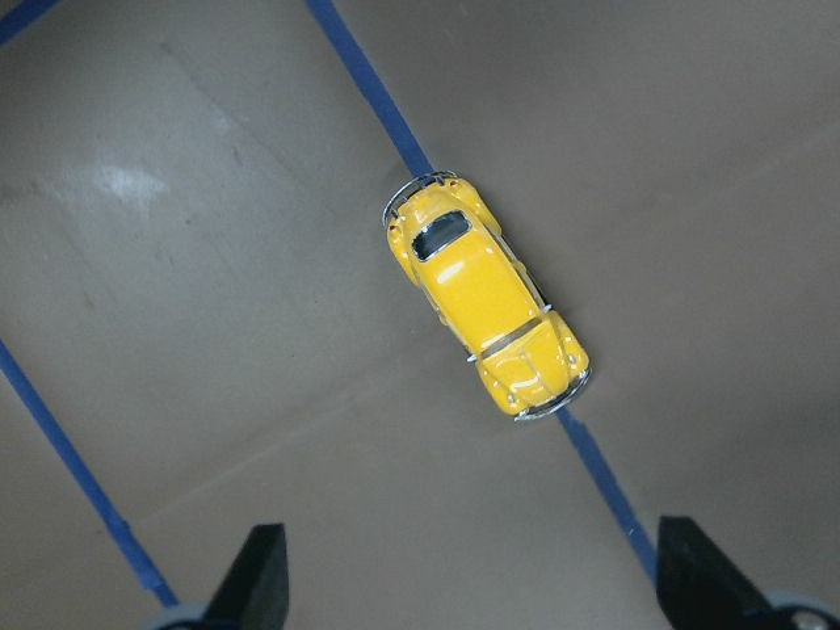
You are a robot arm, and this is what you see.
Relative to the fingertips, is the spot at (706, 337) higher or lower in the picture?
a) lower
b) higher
b
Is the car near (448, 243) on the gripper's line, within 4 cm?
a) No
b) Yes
a
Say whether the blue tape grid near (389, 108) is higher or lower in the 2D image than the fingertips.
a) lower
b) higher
b
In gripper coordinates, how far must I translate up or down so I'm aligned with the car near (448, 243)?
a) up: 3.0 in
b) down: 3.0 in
a
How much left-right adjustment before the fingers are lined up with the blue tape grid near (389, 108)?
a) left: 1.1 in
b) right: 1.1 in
a
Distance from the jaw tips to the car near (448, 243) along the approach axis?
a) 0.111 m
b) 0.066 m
a
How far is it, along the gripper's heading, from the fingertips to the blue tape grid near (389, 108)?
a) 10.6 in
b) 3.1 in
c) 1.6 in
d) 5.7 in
d
